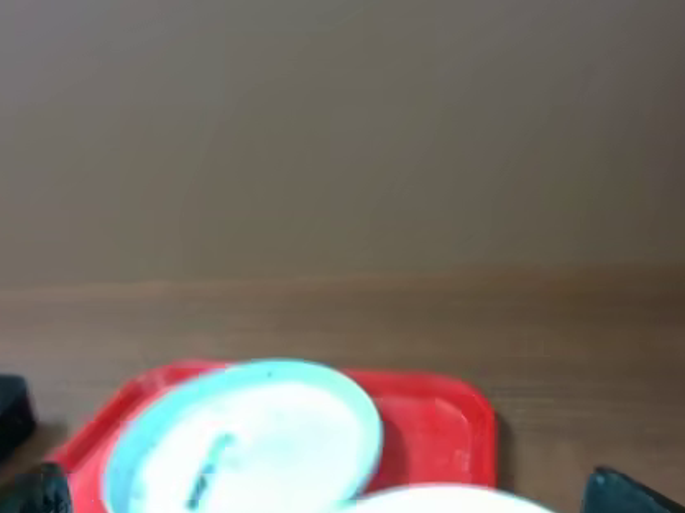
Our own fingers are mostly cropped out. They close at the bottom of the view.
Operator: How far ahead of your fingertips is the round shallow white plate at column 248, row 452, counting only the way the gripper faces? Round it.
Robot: Roughly 23 centimeters
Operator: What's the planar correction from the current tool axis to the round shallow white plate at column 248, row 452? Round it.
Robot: Left 6 centimeters, down 19 centimeters
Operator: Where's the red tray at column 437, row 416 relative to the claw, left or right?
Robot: Right
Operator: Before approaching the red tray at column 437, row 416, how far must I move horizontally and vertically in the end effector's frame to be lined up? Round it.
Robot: Right 8 centimeters, down 18 centimeters
